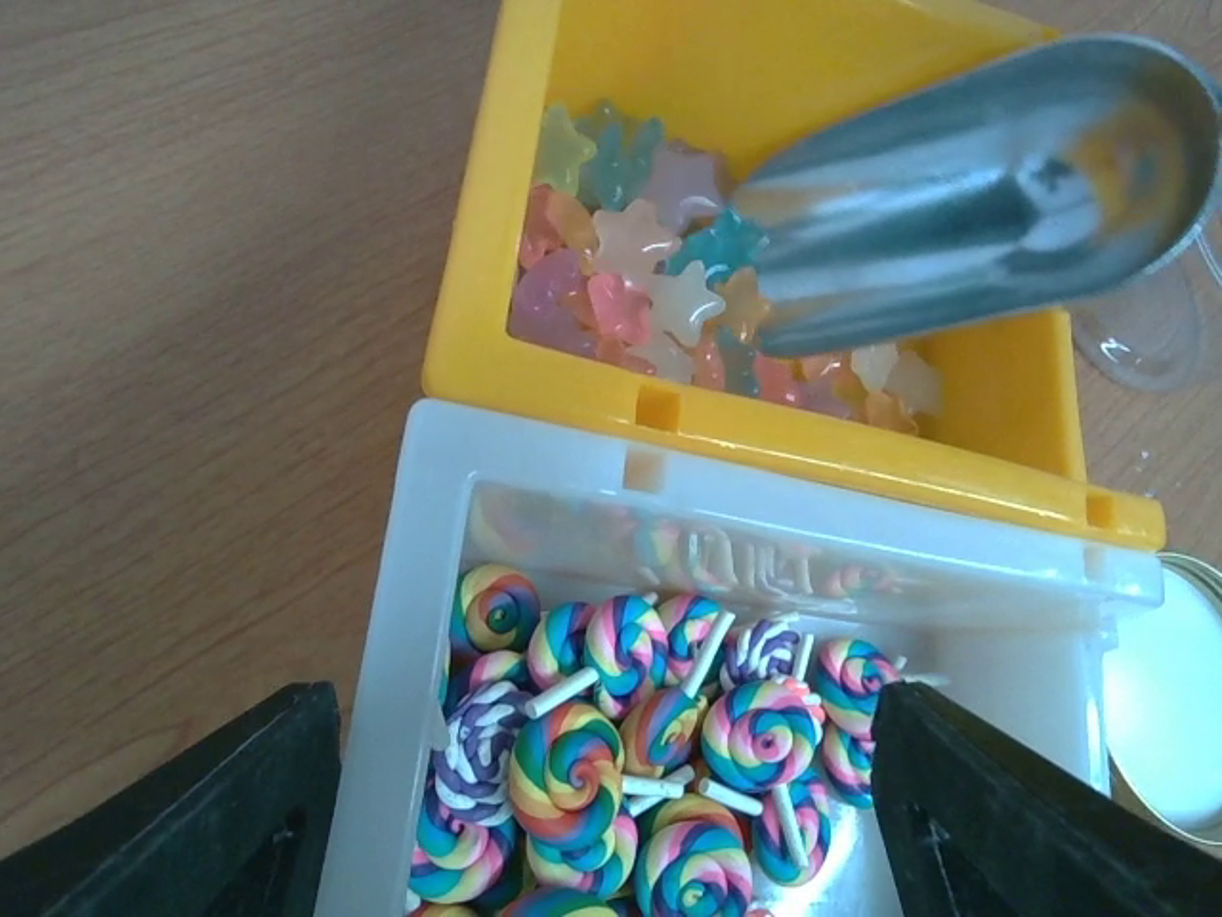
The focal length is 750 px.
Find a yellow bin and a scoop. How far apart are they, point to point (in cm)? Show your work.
Yellow bin: pixel (739, 77), depth ≈ 18.5 cm
Scoop: pixel (1041, 180), depth ≈ 17.0 cm
Gap in the image plane ≈ 7.4 cm
Depth gap = 18.5 - 17.0 = 1.5 cm
Distance = √(gap in the image plane² + depth gap²) = √(7.4² + 1.5²) = 7.6 cm
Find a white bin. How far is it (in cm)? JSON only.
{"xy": [990, 606], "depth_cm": 15.7}
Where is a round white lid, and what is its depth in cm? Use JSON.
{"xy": [1165, 667], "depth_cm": 23.6}
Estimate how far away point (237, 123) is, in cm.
18.7
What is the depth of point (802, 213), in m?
0.202
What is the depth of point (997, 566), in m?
0.131
